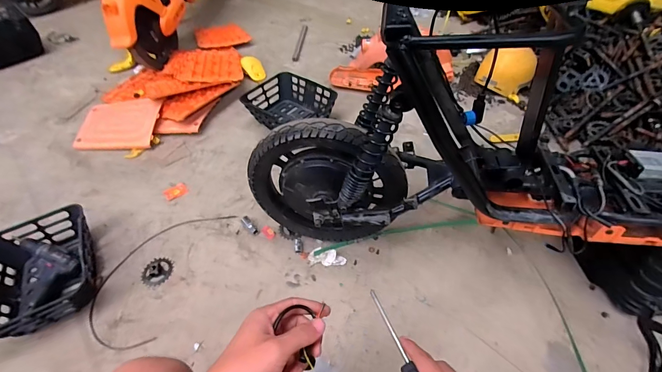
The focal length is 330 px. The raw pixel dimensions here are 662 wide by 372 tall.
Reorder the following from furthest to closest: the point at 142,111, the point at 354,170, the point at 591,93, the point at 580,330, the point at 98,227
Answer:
the point at 142,111
the point at 591,93
the point at 98,227
the point at 580,330
the point at 354,170

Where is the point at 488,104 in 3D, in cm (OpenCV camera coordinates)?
(63.4, -32.9, 133.3)

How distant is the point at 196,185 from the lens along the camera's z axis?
1132mm

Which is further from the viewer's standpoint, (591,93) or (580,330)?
(591,93)

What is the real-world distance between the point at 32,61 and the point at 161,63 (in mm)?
786

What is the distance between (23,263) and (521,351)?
4.301 feet

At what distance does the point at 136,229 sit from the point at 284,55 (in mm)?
1090

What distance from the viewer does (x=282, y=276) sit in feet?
2.88

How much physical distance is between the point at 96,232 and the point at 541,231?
118.6cm

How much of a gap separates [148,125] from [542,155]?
4.246 ft

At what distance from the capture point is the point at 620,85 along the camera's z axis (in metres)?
1.17

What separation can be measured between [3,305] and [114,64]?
1230mm

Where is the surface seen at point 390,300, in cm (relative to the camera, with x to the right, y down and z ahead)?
(14.8, 28.7, 83.0)

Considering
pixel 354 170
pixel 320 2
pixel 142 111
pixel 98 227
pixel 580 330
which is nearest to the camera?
pixel 354 170

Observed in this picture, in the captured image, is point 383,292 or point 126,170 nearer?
point 383,292

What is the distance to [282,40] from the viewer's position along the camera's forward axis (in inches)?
70.46

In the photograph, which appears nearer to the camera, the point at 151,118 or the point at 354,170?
the point at 354,170

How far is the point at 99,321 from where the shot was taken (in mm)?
841

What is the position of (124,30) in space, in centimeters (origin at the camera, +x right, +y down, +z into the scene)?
(-84.7, -63.6, 136.0)

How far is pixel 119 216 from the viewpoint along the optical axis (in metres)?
1.05

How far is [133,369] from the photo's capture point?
33.2 cm

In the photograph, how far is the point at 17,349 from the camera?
2.669 feet

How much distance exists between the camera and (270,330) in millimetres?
330
